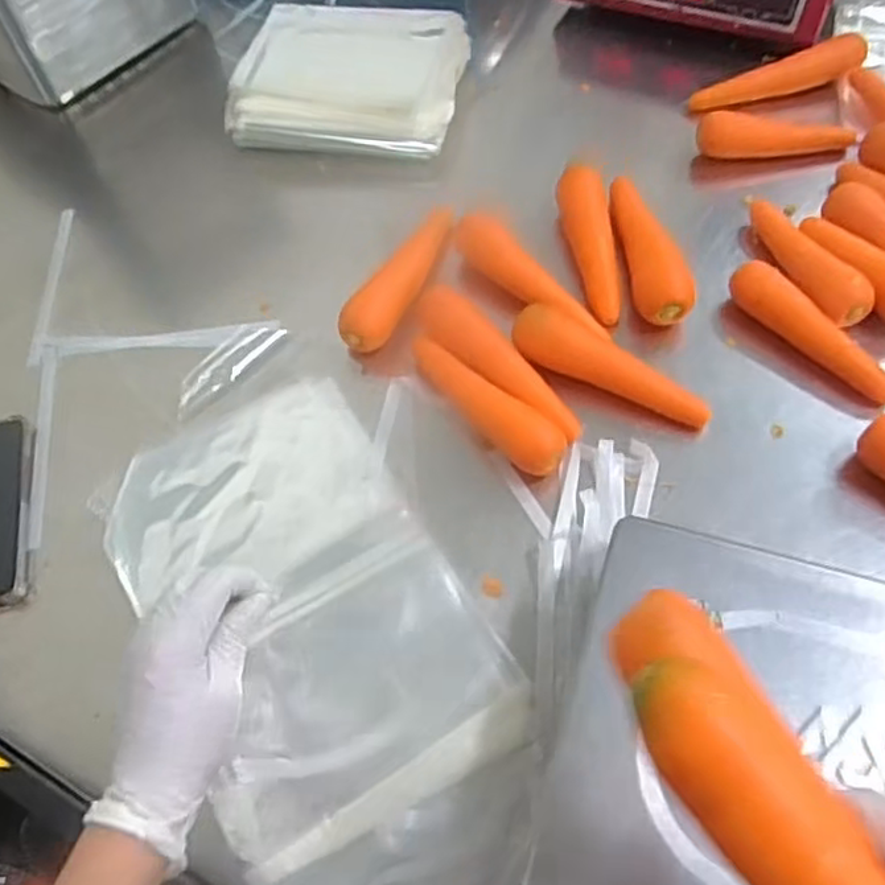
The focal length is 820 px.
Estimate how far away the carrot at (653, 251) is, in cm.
72.7
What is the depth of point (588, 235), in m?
0.710
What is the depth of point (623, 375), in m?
0.648
